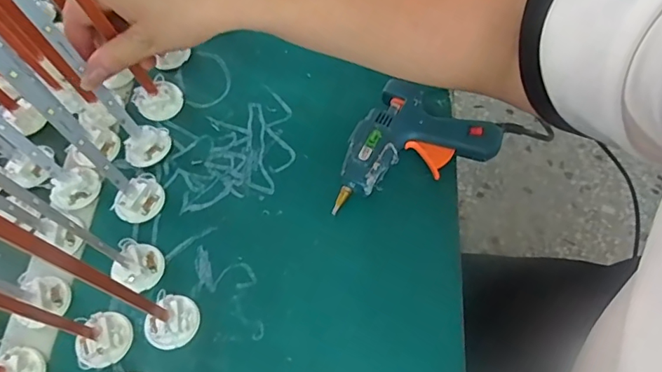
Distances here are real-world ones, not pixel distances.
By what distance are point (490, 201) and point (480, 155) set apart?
2.711 feet

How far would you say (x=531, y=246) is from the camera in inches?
43.97

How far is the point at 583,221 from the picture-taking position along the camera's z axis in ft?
3.71

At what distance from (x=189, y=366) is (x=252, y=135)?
0.20 m

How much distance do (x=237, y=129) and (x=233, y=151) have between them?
22 mm

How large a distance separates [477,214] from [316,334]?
0.89m

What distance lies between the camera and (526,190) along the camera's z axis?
117.8 cm

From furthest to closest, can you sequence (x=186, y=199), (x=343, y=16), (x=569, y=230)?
(x=569, y=230) → (x=186, y=199) → (x=343, y=16)

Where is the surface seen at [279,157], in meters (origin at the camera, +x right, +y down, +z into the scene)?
(-0.043, -0.024, 0.433)

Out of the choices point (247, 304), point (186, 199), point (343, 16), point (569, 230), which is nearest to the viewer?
point (343, 16)

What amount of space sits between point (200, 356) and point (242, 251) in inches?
3.28

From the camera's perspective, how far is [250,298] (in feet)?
1.24

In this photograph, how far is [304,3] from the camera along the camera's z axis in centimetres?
33.1

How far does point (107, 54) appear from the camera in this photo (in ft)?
1.21

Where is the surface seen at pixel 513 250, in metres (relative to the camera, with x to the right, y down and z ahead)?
(0.437, 0.154, 1.115)

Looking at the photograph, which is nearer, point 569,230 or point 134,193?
point 134,193

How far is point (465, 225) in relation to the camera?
3.765 feet

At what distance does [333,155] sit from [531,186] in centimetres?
90.2

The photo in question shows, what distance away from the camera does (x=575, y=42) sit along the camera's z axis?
0.27 m

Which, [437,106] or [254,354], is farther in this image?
[437,106]

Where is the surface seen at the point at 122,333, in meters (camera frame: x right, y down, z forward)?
(-0.149, 0.108, 0.367)

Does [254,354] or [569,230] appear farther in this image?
[569,230]

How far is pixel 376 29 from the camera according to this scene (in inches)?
13.07
